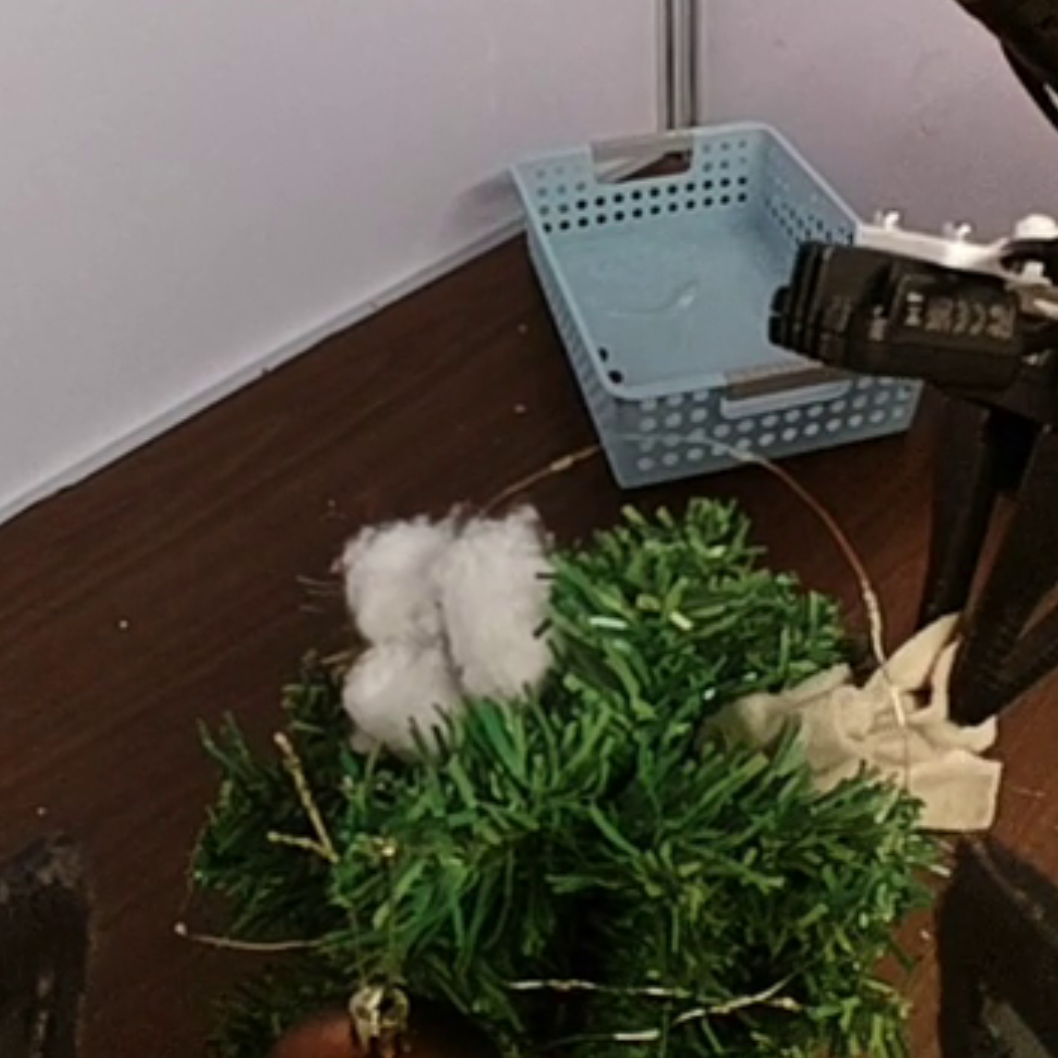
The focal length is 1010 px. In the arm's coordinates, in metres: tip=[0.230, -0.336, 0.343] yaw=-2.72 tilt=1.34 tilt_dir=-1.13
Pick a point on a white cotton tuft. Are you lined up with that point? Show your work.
White cotton tuft: pixel (495, 565)
Going straight down, the gripper lands: below the picture
Error right in the picture ≈ -0.010 m
Error up in the picture ≈ 0.110 m
Picture right, in the arm's axes = (cos(yaw), sin(yaw)) = (cos(-2.72), sin(-2.72)) = (-0.912, -0.409)
Picture up, in the arm's axes = (-sin(yaw), cos(yaw)) = (0.409, -0.912)
Move = error right × picture right + error up × picture up = -0.010 × (-0.912, -0.409) + 0.110 × (0.409, -0.912) = (0.054, -0.096) m
New position = tip + move = (0.230, -0.336) + (0.054, -0.096) = (0.284, -0.432) m
Distance to move = √(0.054² + (-0.096)²) = 0.110 m
Lined up (within 0.02 m)? 0.110 ≥ 0.02, so no
